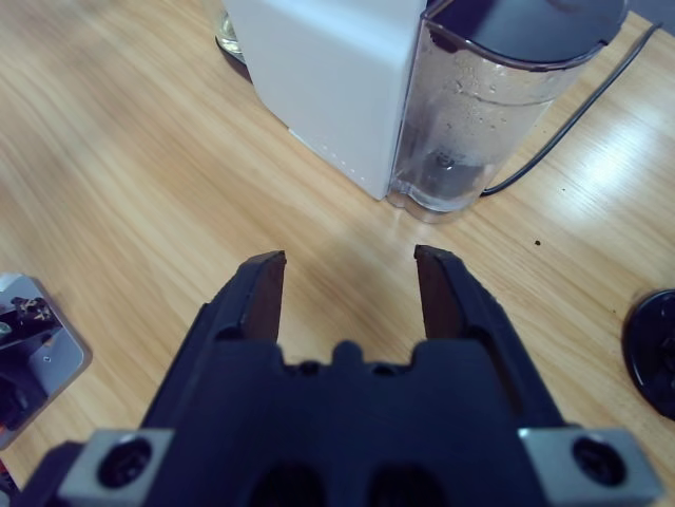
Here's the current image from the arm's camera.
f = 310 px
[INFO] deeper of point column 290, row 222 and point column 387, row 31: point column 290, row 222
[INFO] camera range to point column 321, row 308: 27.0 cm
[INFO] farthest of point column 85, row 75 and point column 284, row 25: point column 85, row 75
[INFO] depth of point column 215, row 163: 31.4 cm
[INFO] point column 153, row 144 depth: 32.2 cm
